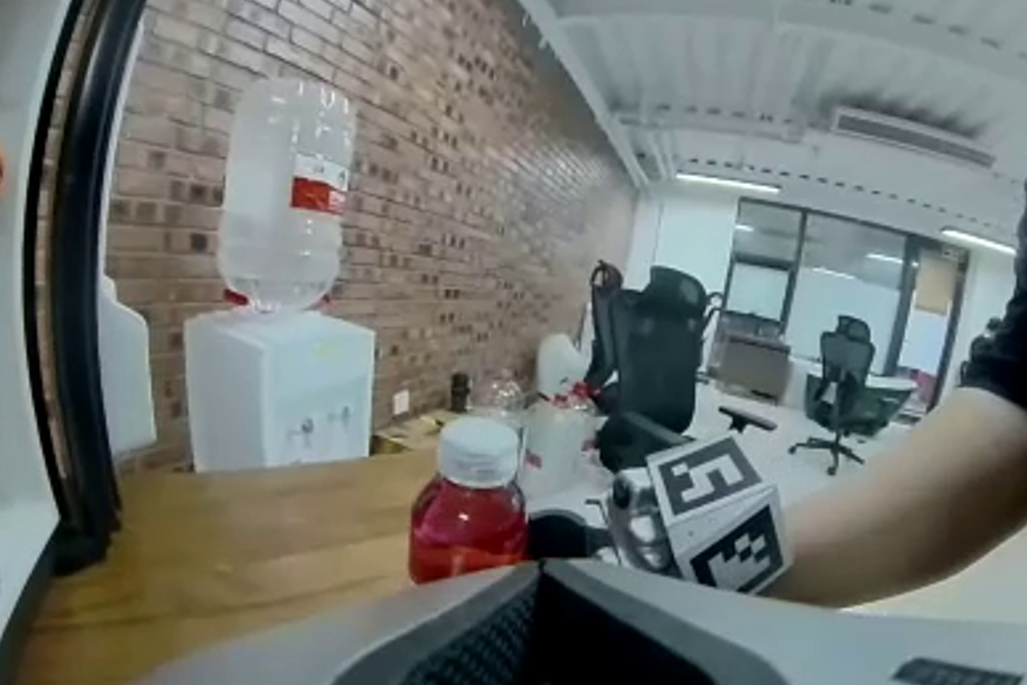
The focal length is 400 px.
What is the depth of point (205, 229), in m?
0.83
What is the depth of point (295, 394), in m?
0.68
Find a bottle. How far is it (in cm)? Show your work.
Location: (468, 508)
Opposite edges: (417, 499), (524, 499)
Size in pixels = 524 − 417 = 107 px
Actual size ≈ 5.8 cm
Distance = focal length × actual size ÷ size in pixels = 400 × 5.8 ÷ 107 = 21.7 cm
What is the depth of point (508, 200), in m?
2.14
